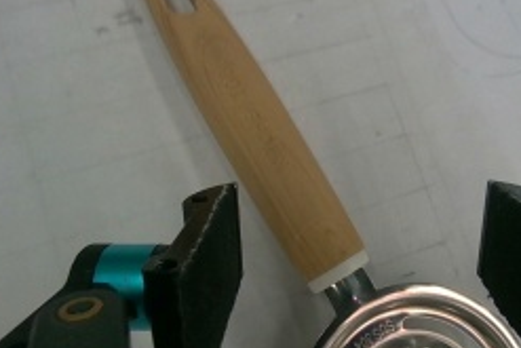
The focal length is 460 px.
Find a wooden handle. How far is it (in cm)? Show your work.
Location: (237, 102)
Edge pixels: (213, 133), (274, 96)
Size in pixels = sqrt((274 - 213)^2 + (133 - 96)^2) = 71 px
Actual size: about 2.1 cm
Depth = focal length * actual size / size in pixels = 460 * 2.1 / 71 = 13.6 cm
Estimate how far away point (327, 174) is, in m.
0.149
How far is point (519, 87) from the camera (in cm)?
16.5
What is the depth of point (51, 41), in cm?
14.6
